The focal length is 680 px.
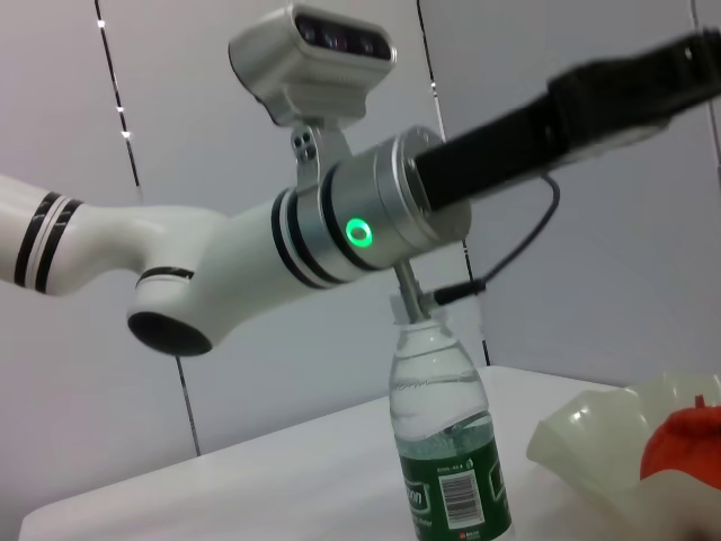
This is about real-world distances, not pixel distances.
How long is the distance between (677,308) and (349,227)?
440mm

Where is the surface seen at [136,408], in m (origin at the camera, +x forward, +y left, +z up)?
(0.799, 0.269, -0.159)

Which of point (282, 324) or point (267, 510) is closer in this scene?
point (267, 510)

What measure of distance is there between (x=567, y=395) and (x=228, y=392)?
0.400 m

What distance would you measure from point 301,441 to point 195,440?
140 millimetres

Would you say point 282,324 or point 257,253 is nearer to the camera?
point 257,253

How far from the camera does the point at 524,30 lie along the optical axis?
29.59 inches

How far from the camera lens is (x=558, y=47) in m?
0.713

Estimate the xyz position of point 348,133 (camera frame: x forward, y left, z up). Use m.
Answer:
(0.885, 0.025, 0.179)

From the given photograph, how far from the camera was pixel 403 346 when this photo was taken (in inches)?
16.36

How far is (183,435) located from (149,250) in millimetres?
463

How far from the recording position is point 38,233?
1.370ft

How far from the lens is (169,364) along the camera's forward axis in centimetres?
81.2

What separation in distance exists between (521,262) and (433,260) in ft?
0.437

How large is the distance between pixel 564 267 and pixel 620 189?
12.6 cm

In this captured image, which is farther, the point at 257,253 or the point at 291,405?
the point at 291,405

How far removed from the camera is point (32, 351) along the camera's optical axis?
0.757m

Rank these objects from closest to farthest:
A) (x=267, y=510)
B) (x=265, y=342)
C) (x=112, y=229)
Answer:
(x=112, y=229), (x=267, y=510), (x=265, y=342)

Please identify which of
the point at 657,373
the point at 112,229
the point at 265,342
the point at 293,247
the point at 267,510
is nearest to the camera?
the point at 293,247

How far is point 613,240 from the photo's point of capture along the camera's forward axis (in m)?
0.707

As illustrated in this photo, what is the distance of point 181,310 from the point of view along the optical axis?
399 mm

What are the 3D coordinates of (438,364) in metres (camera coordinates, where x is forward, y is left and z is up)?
(0.404, -0.042, -0.055)

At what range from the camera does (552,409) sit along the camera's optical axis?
0.710 m
